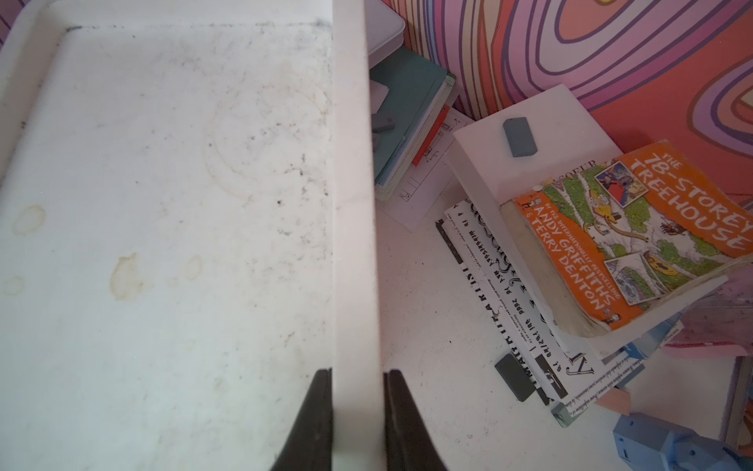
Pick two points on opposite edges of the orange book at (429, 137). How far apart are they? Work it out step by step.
Physical size ≈ 11.1 cm
Edge pixels: (414, 165), (448, 105)
Size in pixels = √((448 - 414)² + (165 - 105)²) = 69 px
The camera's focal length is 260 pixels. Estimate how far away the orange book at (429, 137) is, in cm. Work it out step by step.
Distance from the camera = focal length × physical size / size in pixels = 260 × 11.1 / 69 = 41.8 cm
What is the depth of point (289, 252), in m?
0.118
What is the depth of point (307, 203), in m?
0.123
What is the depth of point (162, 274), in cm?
11.7
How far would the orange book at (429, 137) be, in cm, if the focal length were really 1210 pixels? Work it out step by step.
Distance from the camera = focal length × physical size / size in pixels = 1210 × 11.1 / 69 = 194.7 cm
